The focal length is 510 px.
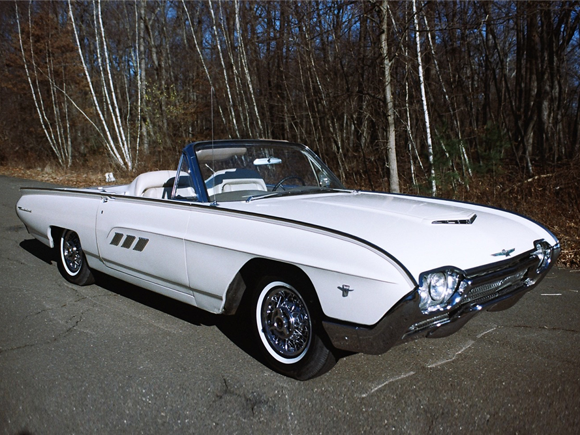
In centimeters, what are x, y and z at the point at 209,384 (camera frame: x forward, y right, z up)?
(296, -47, -97)

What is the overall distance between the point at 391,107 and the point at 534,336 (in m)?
5.55

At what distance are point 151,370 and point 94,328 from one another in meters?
0.96

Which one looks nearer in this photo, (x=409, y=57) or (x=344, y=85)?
(x=409, y=57)

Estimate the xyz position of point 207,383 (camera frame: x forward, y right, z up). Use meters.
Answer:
(2.97, -0.48, -0.97)

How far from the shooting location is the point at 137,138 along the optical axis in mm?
17261

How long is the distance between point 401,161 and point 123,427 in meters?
11.2

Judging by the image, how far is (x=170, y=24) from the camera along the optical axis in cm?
2536

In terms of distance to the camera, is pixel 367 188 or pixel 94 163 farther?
pixel 94 163

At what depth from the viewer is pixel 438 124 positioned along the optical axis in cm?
1129

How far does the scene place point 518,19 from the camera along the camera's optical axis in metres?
12.9

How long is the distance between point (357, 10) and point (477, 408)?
977cm

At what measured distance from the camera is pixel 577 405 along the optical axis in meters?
2.68

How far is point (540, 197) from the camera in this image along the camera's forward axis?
8.53 m

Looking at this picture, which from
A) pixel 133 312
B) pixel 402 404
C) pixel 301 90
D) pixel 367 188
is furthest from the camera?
pixel 301 90

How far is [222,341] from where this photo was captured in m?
3.60

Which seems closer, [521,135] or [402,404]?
[402,404]

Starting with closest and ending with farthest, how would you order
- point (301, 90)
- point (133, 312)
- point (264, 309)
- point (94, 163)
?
point (264, 309) < point (133, 312) < point (301, 90) < point (94, 163)

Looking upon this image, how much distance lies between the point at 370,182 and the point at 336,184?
24.4 feet

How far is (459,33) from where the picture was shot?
14817mm

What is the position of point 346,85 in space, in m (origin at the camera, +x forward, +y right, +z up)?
(13.17, 1.45, 3.41)

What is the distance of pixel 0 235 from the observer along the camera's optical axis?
23.9 ft

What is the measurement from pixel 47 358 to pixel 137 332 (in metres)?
0.64
